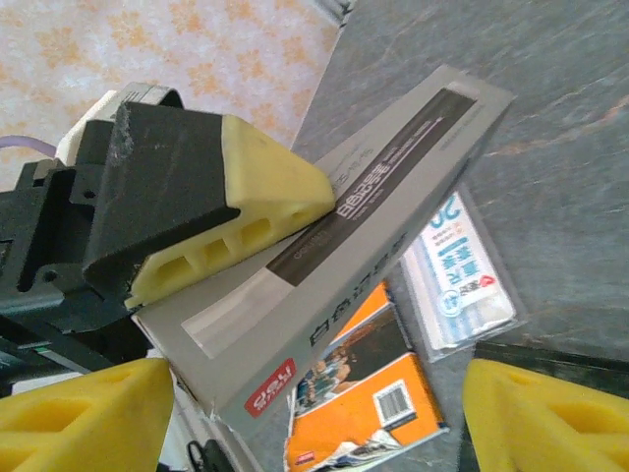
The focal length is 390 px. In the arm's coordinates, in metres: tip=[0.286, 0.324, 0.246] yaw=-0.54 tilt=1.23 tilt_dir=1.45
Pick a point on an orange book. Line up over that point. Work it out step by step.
Orange book: pixel (369, 388)
Spot straight below the gripper: (616, 439)
Error right in the image ≈ -0.174 m
Error up in the image ≈ 0.052 m
Image right, in the arm's axes = (cos(yaw), sin(yaw)) = (cos(-0.54), sin(-0.54)) = (0.858, -0.514)
Image up, in the arm's axes = (-sin(yaw), cos(yaw)) = (0.514, 0.858)
Move = error right * image right + error up * image up = -0.174 * (0.858, -0.514) + 0.052 * (0.514, 0.858) = (-0.123, 0.134) m
Target = tip + move = (0.286, 0.324) + (-0.123, 0.134) = (0.163, 0.458) m
Length of the move = sqrt((-0.123)^2 + 0.134^2) = 0.182 m
Lined up before moving (within 0.02 m)? 0.182 >= 0.02, so no
